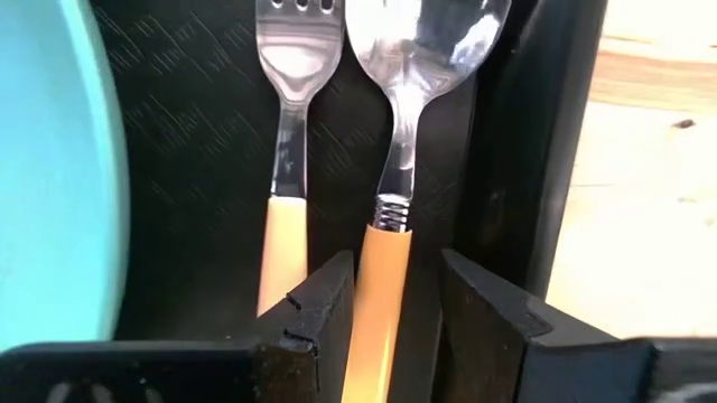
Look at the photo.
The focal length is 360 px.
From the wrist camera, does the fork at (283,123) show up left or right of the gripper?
left

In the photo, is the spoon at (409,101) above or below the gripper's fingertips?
above

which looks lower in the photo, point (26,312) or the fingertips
point (26,312)

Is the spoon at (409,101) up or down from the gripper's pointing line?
up

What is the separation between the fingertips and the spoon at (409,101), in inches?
1.9 in

